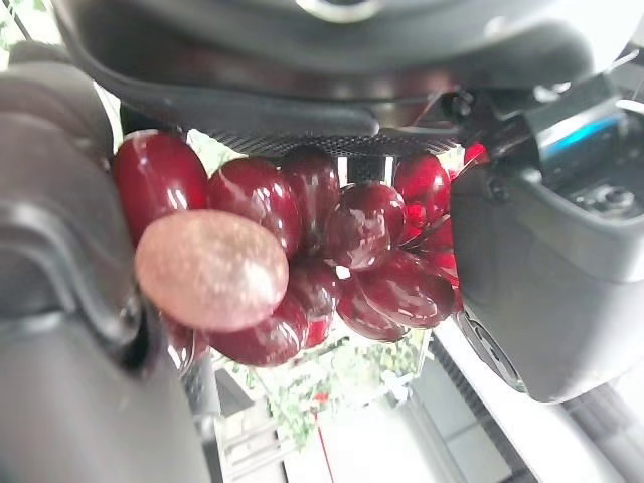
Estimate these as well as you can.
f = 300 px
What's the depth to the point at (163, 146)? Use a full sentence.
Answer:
The z-distance from the camera to the point at (163, 146) is 8.5 cm.
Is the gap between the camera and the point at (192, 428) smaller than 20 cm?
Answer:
Yes
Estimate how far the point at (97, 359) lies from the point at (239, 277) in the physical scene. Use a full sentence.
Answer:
The point at (239, 277) and the point at (97, 359) are 3.5 cm apart.
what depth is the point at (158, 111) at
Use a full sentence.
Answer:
The point at (158, 111) has a depth from the camera of 6.2 cm.
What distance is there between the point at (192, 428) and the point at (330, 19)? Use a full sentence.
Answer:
Going straight from the point at (192, 428) to the point at (330, 19) covers 11.3 cm.
